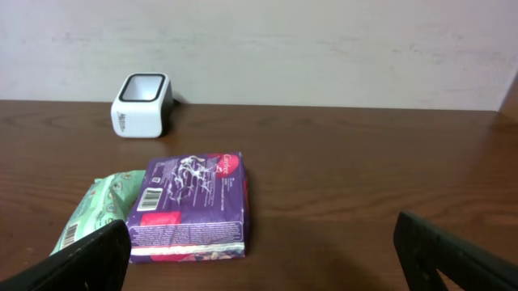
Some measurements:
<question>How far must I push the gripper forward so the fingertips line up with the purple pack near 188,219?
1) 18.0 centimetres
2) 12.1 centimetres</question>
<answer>2</answer>
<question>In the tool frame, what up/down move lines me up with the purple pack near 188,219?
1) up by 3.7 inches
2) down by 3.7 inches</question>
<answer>2</answer>
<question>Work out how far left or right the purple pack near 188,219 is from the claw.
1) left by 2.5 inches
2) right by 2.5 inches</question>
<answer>1</answer>
